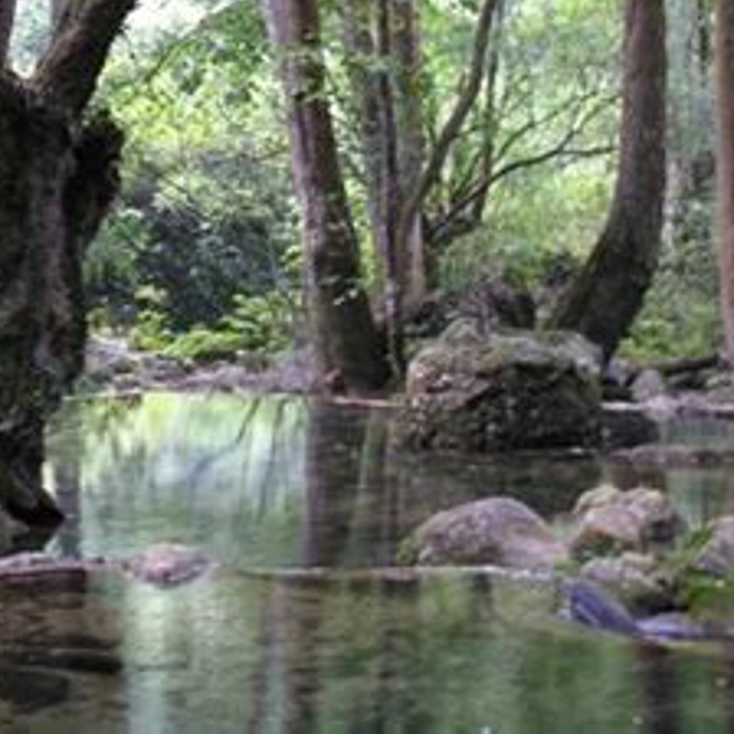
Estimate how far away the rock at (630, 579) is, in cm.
742.8
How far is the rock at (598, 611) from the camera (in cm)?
711.3
